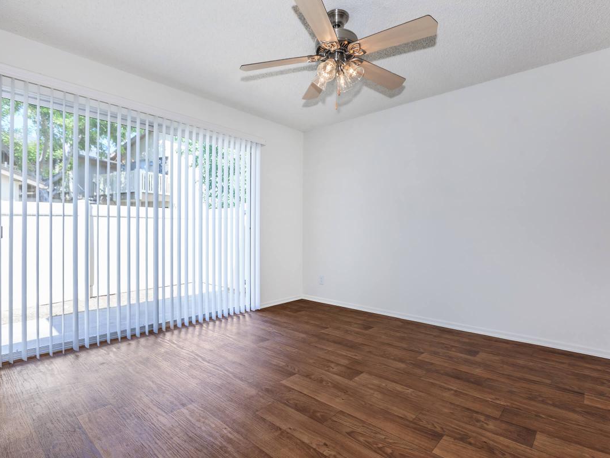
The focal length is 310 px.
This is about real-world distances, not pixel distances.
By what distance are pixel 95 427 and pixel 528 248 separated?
3611 mm

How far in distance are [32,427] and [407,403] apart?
2110 mm

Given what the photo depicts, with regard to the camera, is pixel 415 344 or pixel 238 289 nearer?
pixel 415 344

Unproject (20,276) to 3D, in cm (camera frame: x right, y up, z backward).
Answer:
(-224, -38, -249)

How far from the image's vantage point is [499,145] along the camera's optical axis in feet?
10.1

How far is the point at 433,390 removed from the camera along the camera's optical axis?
6.75 ft

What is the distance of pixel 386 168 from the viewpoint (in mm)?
3955

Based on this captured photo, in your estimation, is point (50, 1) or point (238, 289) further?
point (238, 289)

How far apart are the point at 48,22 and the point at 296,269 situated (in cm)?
374

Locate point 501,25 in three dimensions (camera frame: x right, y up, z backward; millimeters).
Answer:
(1470, 1521, -2274)

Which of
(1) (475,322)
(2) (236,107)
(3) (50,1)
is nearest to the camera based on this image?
(3) (50,1)

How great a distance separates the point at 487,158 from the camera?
10.4 ft

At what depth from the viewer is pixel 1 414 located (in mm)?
1816

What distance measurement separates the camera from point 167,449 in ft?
4.99

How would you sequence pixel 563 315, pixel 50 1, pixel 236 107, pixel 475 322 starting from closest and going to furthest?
pixel 50 1
pixel 563 315
pixel 475 322
pixel 236 107

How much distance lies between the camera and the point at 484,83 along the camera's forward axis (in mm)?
3183

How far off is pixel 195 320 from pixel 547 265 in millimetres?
3668

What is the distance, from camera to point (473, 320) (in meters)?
3.23

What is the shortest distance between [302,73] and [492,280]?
9.23 feet

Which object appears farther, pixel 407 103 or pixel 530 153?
pixel 407 103

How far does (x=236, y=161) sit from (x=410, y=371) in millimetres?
3040

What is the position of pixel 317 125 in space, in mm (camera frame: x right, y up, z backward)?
(191, 1526, -4568)

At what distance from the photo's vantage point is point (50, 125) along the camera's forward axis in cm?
263
